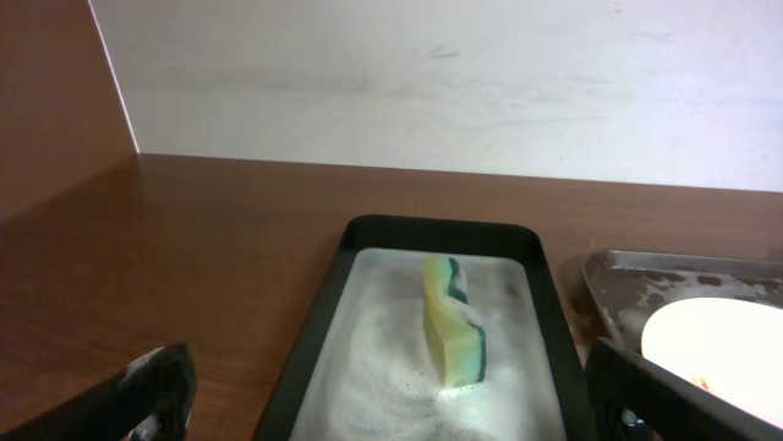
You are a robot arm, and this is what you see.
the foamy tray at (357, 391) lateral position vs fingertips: left by 23 millimetres
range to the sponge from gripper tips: 173 millimetres
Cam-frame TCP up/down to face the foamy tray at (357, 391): down
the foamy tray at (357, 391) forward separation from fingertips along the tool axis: 124 millimetres
